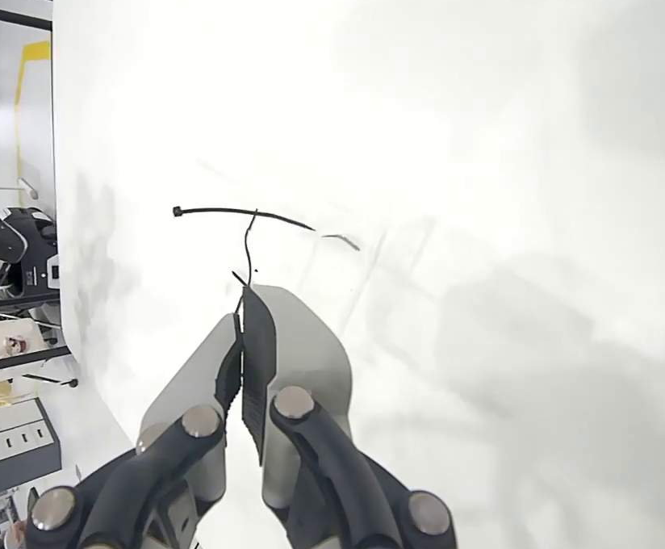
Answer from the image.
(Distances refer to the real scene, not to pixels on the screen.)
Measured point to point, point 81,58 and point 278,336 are 16.6 inches apart.
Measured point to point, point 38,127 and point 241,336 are 102.4 inches apart.
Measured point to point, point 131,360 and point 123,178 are 7.2 inches apart.
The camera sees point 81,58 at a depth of 13.9 inches.
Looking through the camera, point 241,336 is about 4.2 inches away.
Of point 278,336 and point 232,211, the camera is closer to point 278,336.
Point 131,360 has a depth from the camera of 14.4 inches.
